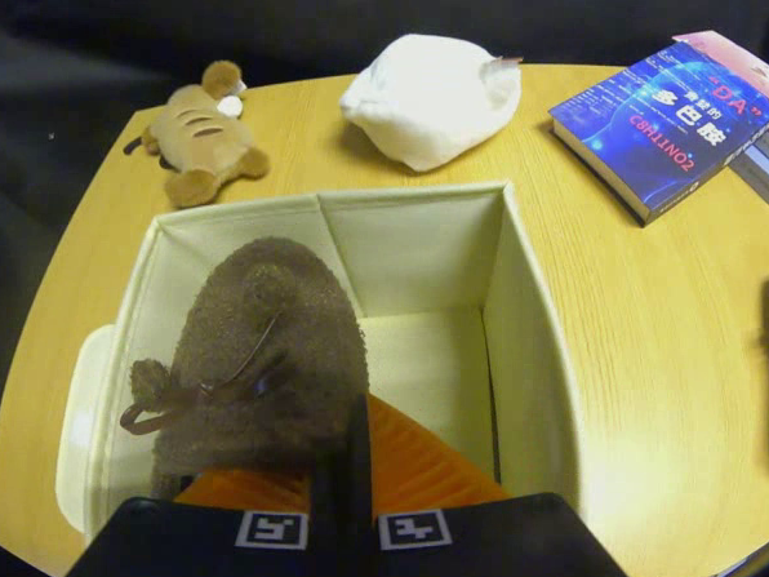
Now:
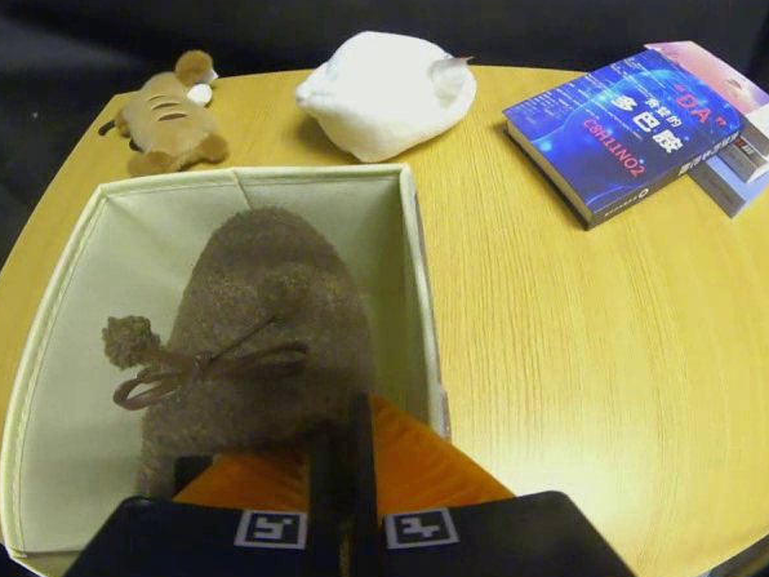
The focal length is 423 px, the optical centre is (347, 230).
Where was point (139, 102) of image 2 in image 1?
[168, 118]
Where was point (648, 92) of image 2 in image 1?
[685, 85]
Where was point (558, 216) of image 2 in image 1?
[613, 214]
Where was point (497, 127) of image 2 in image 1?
[542, 126]
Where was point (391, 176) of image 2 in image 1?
[493, 193]
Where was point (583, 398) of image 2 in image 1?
[656, 394]
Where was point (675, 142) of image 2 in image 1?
[718, 135]
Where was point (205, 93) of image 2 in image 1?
[235, 105]
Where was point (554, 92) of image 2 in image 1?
[596, 89]
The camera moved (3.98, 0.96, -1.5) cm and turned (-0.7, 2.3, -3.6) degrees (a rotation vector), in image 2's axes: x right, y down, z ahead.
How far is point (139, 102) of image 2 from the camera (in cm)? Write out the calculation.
In image 1: (168, 118)
Lens distortion: too large to triangulate
Depth by eye: about 47.8 cm
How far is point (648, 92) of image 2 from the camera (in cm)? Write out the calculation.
In image 1: (685, 85)
Lens distortion: too large to triangulate
Depth by eye: about 37.1 cm
